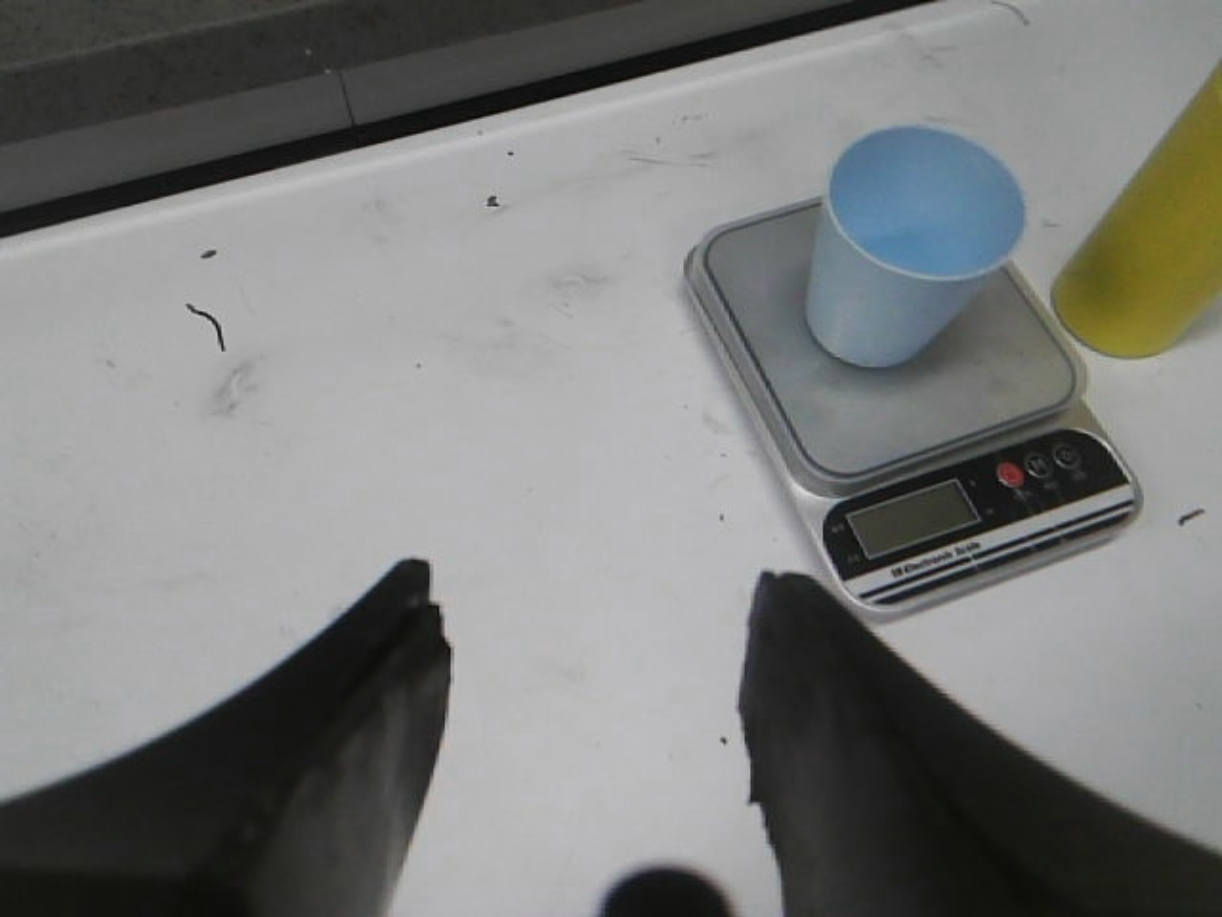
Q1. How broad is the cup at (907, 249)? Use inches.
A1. 2.8 in.

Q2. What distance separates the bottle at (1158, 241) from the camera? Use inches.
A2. 16.2 in.

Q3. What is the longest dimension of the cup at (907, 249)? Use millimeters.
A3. 100 mm.

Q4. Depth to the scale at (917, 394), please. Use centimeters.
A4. 41.2 cm.

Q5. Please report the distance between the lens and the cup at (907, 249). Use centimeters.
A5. 39.7 cm.

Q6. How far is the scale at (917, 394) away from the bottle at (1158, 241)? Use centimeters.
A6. 12.3 cm.

